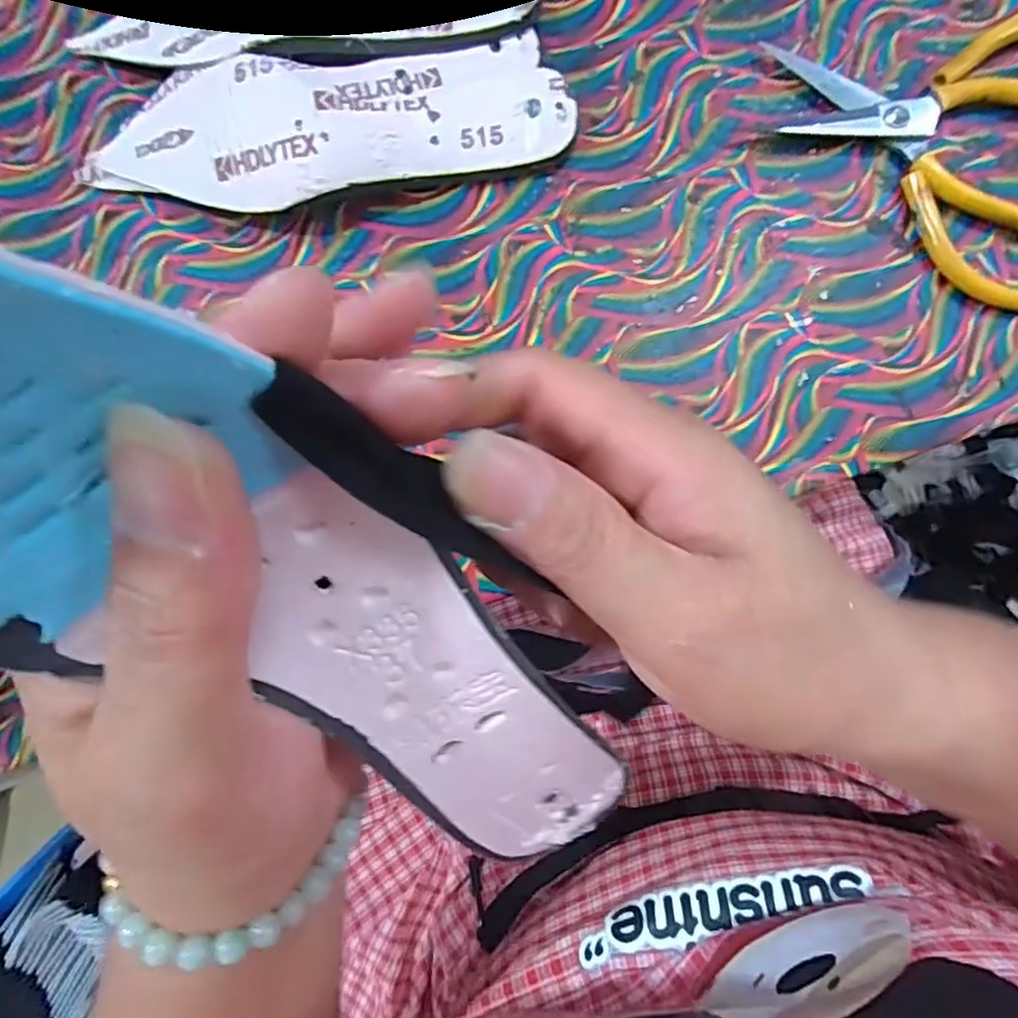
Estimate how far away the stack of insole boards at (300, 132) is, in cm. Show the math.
Opposite edges: (86, 161), (577, 123)
True size ≈ 25.1 cm
Apparent size = √((577 − 86)² + (161 − 123)²) = 492 px
Focal length ≈ 630 px
Depth = focal length × true size / apparent size = 630 × 25.1 / 492 = 32.1 cm
